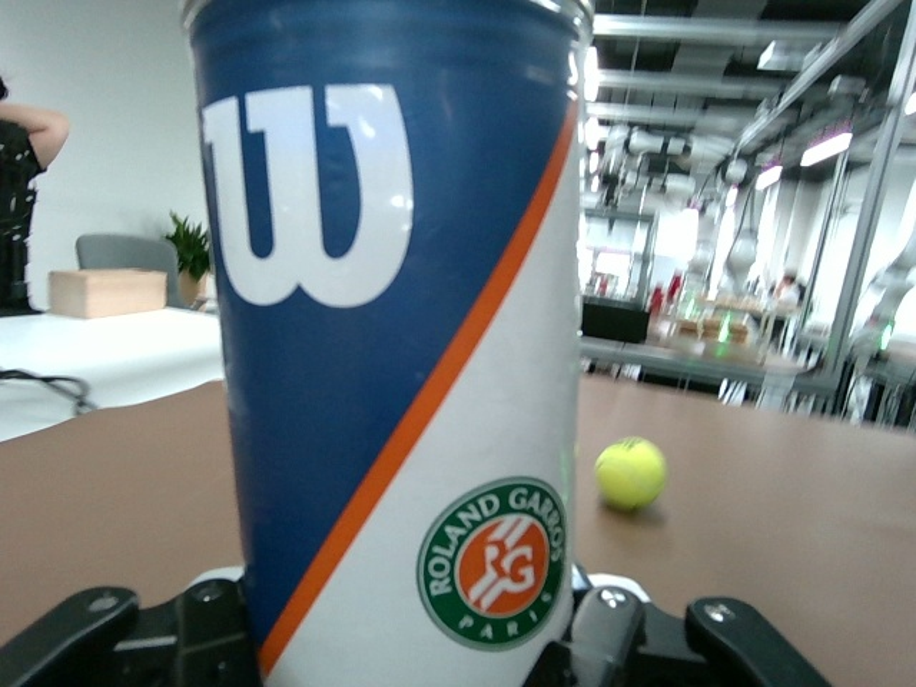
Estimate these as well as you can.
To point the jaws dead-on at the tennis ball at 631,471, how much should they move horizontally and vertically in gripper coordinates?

right 17.3cm; down 8.7cm

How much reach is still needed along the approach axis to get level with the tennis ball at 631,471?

around 36.3cm

